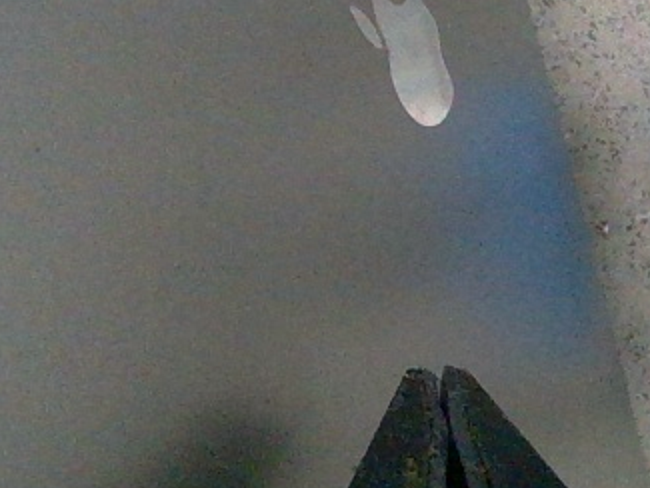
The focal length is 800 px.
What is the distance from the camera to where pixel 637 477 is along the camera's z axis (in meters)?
0.24

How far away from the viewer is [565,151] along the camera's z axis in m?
0.24

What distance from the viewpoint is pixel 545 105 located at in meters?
0.24

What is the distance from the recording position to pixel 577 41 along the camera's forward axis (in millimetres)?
267

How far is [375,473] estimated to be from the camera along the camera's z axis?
0.08 metres

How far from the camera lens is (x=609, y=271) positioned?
0.26 metres

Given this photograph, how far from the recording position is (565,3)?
267mm
